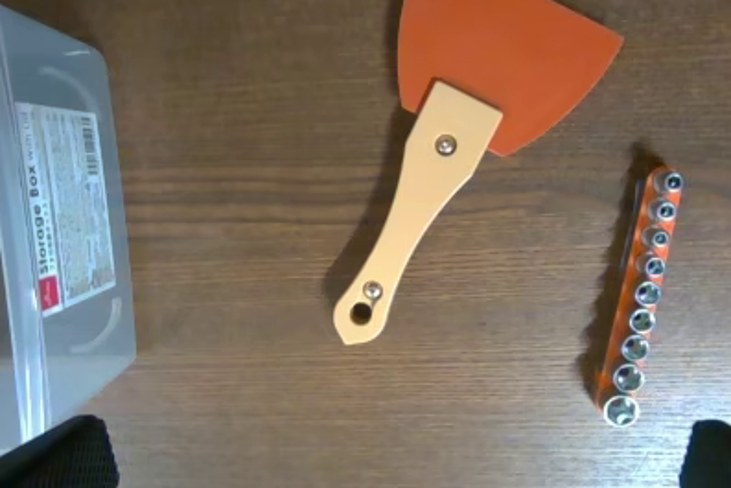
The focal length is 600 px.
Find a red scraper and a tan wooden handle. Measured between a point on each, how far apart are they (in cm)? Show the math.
Red scraper: pixel (505, 56), depth ≈ 26.8 cm
Tan wooden handle: pixel (457, 122), depth ≈ 27.1 cm
Difference in the image plane ≈ 3.6 cm
Depth difference = 27.1 - 26.8 = 0.3 cm
Straight-line distance = sqrt(difference in the image plane^2 + depth difference^2) = sqrt(3.6^2 + 0.3^2) = 3.6 cm
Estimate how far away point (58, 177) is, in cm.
24.1
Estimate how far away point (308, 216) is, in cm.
29.7
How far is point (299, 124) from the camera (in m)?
0.293
